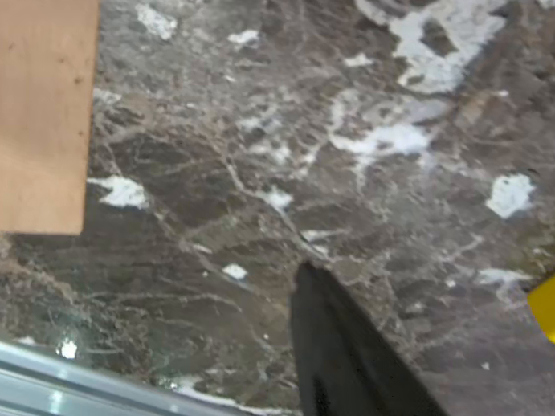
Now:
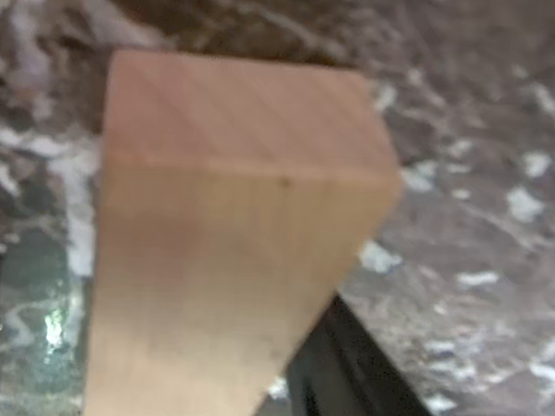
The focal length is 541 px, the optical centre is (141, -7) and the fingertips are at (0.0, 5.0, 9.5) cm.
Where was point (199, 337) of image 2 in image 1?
[16, 64]
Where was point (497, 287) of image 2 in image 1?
[261, 44]
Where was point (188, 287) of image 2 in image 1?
out of view
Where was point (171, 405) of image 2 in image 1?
[20, 179]
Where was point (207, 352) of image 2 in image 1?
[26, 90]
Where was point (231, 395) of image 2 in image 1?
[62, 148]
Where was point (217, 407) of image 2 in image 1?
[56, 165]
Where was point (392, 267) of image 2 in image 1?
[172, 32]
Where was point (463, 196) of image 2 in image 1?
out of view
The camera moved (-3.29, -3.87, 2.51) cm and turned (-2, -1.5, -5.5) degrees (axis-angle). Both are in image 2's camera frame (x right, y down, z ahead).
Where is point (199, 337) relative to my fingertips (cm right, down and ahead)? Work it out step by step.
Match in image 1: (16, 64)
Lens distortion: small
With the camera's turn undone = (16, 64) rotated by (2, 1.5, 5.5) degrees = (26, 33)
Shift in y = 33 - 337 = -304 px
Pixels from centre = 33 - (-7) = 40 px
Depth = (focal length * move down - pixels from centre * move ahead) / shift = (541 * (-3.87) - 40 * 2.51) / (-304) = (-2093.67 - 100.4) / (-304) = -2194.07 / (-304) = 7.2 cm
Right of the camera: about 0.8 cm
Down from the camera: about 4.3 cm
Offset = (right, down, depth) - fingertips = (0.8, 4.3, 7.2) - (0.0, 5.0, 9.5) = (0.8, -0.7, -2.3) cm
Between the fingers? maybe
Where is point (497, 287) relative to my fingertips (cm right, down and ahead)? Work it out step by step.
Match in image 1: (261, 44)
Lens distortion: small
With the camera's turn undone = (261, 44) rotated by (2, 1.5, 5.5) degrees = (271, 37)
Shift in y = 37 - 287 = -250 px
Pixels from centre = 37 - (-7) = 44 px
Depth = (focal length * move down - pixels from centre * move ahead) / shift = (541 * (-3.87) - 44 * 2.51) / (-250) = (-2093.67 - 110.44) / (-250) = -2204.11 / (-250) = 8.8 cm
Right of the camera: about 5.8 cm
Down from the camera: about 4.5 cm
Offset = (right, down, depth) - fingertips = (5.8, 4.5, 8.8) - (0.0, 5.0, 9.5) = (5.8, -0.5, -0.7) cm
Between the fingers? no
